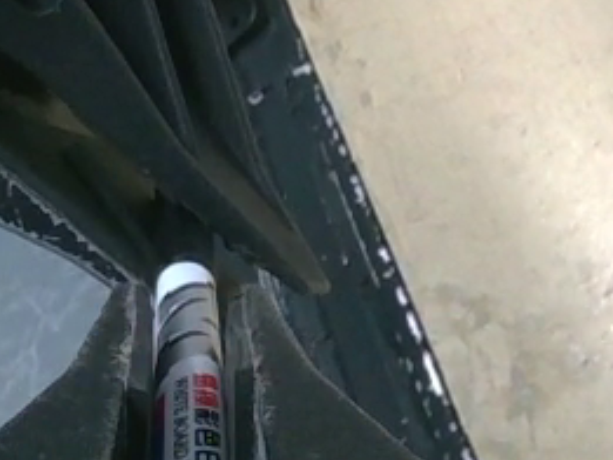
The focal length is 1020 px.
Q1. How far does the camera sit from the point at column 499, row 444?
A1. It's 0.394 meters away.

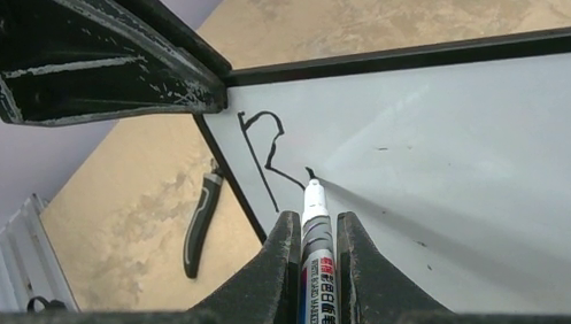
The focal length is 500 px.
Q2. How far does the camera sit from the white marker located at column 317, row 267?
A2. It's 0.115 meters away.

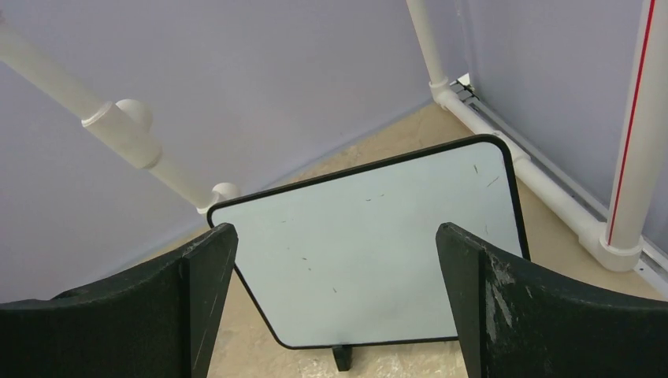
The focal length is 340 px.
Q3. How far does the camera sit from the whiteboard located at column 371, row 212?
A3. It's 0.305 meters away.

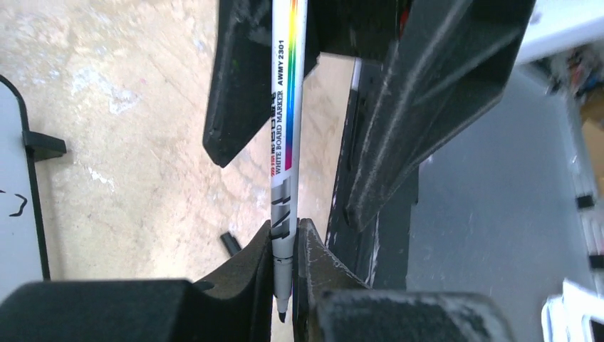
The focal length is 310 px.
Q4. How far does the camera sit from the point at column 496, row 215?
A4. It's 0.473 meters away.

